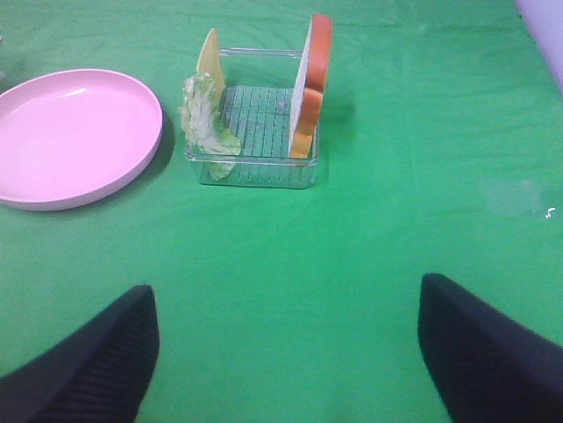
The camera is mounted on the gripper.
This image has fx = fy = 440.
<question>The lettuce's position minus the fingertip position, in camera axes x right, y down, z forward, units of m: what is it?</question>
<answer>(-0.079, -0.094, 0.355)</answer>
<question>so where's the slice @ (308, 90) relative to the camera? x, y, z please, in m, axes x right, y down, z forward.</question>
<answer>(0.025, -0.098, 0.412)</answer>
